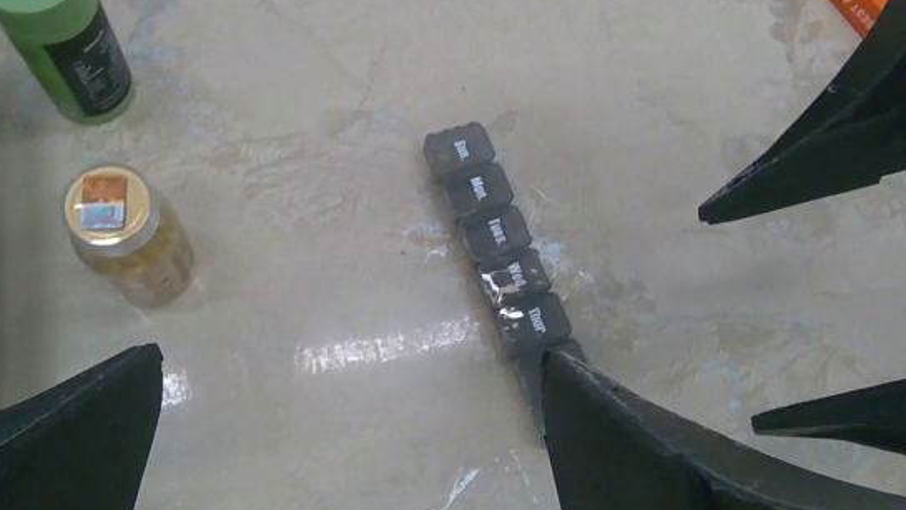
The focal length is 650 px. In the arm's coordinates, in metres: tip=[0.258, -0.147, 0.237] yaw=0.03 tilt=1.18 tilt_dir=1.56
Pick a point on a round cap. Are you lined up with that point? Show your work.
Round cap: at (110, 205)
Going straight down, the gripper lands at: (323, 436)
Error right in the picture ≈ -0.098 m
Error up in the picture ≈ 0.089 m
Picture right, in the arm's axes = (cos(yaw), sin(yaw)) = (cos(0.03), sin(0.03)) = (1.000, 0.030)
Picture up, in the arm's axes = (-sin(yaw), cos(yaw)) = (-0.030, 1.000)
Move = error right * picture right + error up * picture up = -0.098 * (1.000, 0.030) + 0.089 * (-0.030, 1.000) = (-0.101, 0.086) m
New position = tip + move = (0.258, -0.147) + (-0.101, 0.086) = (0.157, -0.061) m
Length of the move = sqrt((-0.101)^2 + 0.086^2) = 0.133 m
Lined up (within 0.02 m)? 0.133 >= 0.02, so no
